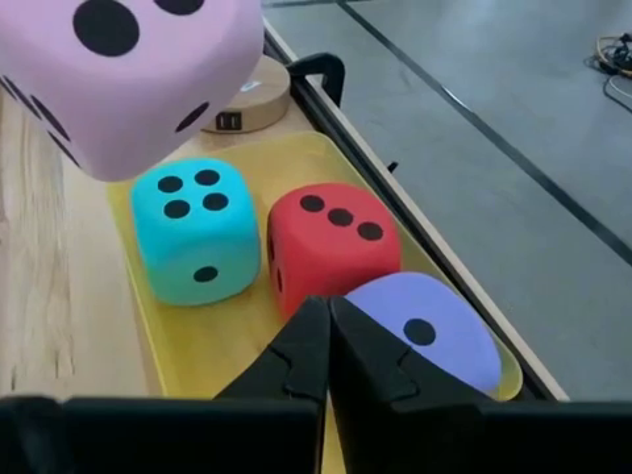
**Question:** Which direction, left or right as seen in the image, should the cyan die at (192, 198) be nudged to get it closer to the purple die at (408, 302)?
(A) left
(B) right
**Answer:** (B) right

**Question:** If someone viewed this photo upside down, would the cyan die at (192, 198) look higher than the purple die at (408, 302) to them?
(A) no
(B) yes
**Answer:** (A) no

**Question:** Which word, left or right, makes 'the cyan die at (192, 198) is not to the ___ of the gripper' false from the camera's view?
(A) right
(B) left
**Answer:** (B) left

**Question:** Which direction in the picture, left or right, would the purple die at (408, 302) travel if it were pushed directly toward the gripper?
(A) left
(B) right
**Answer:** (A) left

